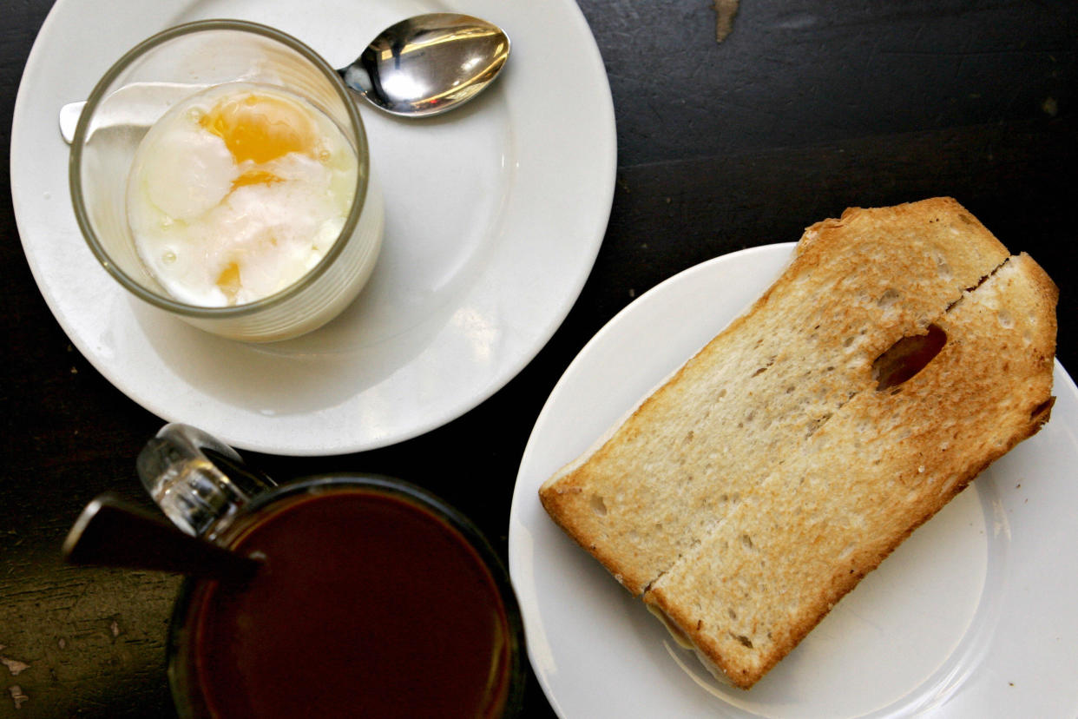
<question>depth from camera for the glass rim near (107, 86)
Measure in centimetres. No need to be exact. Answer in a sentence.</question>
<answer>From the lens, the glass rim near (107, 86) is about 29 centimeters away.</answer>
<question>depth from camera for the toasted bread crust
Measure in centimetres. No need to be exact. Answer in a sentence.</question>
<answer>From the lens, the toasted bread crust is about 32 centimeters away.</answer>
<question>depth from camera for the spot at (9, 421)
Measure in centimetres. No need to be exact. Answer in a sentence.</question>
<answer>From the lens, the spot at (9, 421) is about 35 centimeters away.</answer>
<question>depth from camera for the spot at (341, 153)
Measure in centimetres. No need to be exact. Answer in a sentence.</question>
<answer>From the lens, the spot at (341, 153) is about 30 centimeters away.</answer>
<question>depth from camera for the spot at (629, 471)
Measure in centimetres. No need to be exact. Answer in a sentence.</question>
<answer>From the lens, the spot at (629, 471) is about 32 centimeters away.</answer>
